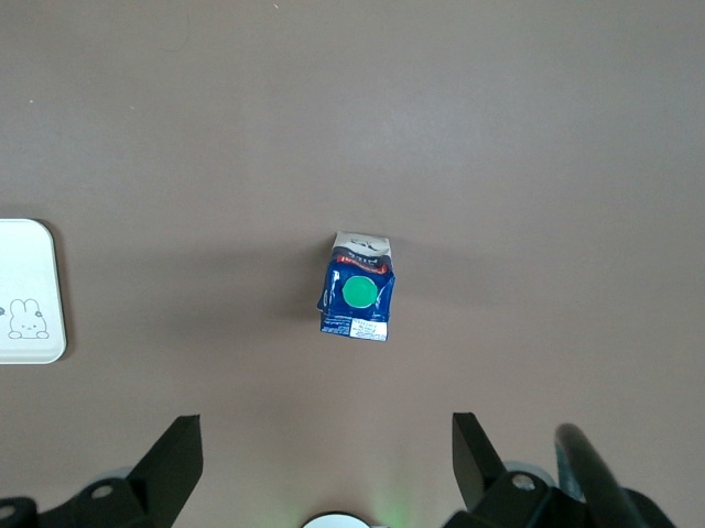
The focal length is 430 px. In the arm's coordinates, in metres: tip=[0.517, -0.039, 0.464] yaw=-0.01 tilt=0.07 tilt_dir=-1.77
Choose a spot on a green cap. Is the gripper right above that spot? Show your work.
Green cap: pixel (360, 292)
Where the gripper would land: (345, 274)
Gap right in the picture ≈ 0.015 m
Gap up in the picture ≈ -0.015 m
Picture right, in the arm's axes = (cos(yaw), sin(yaw)) = (cos(-0.01), sin(-0.01)) = (1.000, -0.010)
Picture up, in the arm's axes = (-sin(yaw), cos(yaw)) = (0.010, 1.000)
Move = gap right × picture right + gap up × picture up = 0.015 × (1.000, -0.010) + (-0.015) × (0.010, 1.000) = (0.015, -0.015) m
New position = tip + move = (0.517, -0.039) + (0.015, -0.015) = (0.532, -0.054) m
Length of the move = √(0.015² + (-0.015)²) = 0.021 m
Lined up (within 0.02 m)? 0.021 ≥ 0.02, so no
